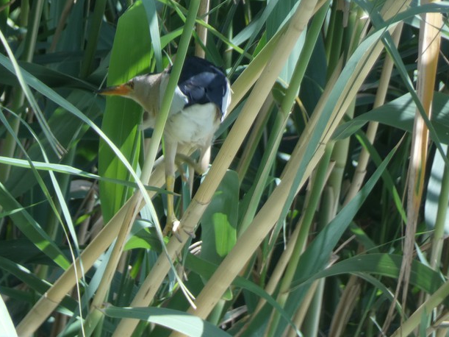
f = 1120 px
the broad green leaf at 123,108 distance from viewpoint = 114.8 cm
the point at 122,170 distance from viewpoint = 117.2 cm
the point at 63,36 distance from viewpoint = 139.8 cm
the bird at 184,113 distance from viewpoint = 105.4 cm
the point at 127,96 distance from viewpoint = 112.5 cm
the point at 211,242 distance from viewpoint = 115.4 cm
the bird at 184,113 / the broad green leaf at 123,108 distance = 11.3 cm
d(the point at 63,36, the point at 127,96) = 29.7 cm
